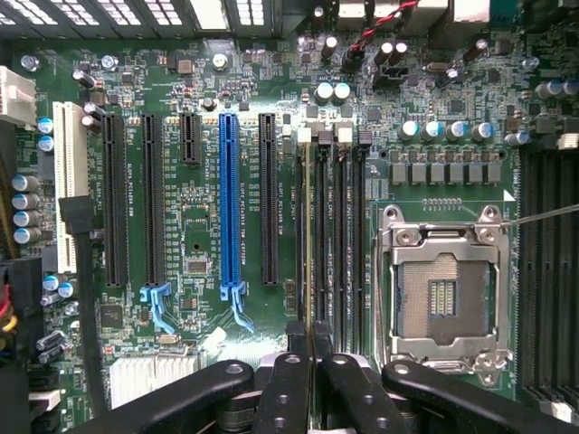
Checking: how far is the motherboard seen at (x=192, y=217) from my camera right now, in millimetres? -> About 195 millimetres
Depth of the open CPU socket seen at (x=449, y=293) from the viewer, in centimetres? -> About 19.8 centimetres
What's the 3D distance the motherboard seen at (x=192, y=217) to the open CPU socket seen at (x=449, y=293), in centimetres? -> About 14.8 centimetres
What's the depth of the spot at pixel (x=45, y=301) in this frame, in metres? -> About 0.183 metres
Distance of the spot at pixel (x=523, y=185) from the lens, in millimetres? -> About 197 millimetres
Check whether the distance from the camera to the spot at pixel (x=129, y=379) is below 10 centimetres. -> Nope
